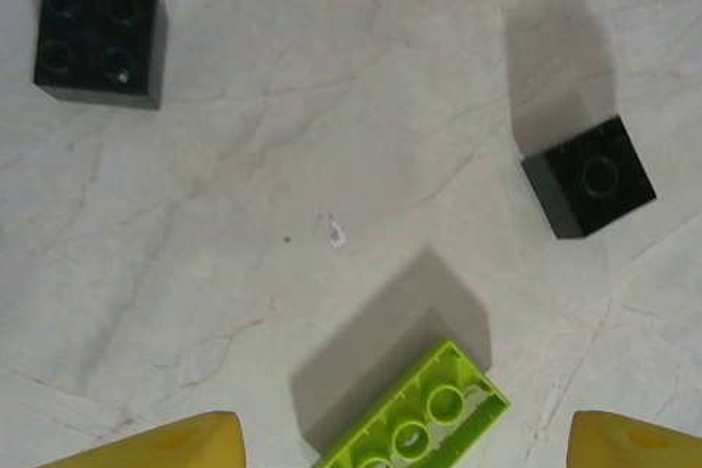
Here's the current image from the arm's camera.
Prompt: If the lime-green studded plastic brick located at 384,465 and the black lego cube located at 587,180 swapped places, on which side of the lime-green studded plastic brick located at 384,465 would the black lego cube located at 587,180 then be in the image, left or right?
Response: left

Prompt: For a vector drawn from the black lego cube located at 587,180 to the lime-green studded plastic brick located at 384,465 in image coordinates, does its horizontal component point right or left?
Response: left

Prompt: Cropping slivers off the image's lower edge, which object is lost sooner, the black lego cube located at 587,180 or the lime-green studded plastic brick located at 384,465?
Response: the lime-green studded plastic brick

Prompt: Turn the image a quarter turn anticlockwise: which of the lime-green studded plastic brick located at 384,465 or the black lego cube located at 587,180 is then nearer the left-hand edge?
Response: the black lego cube

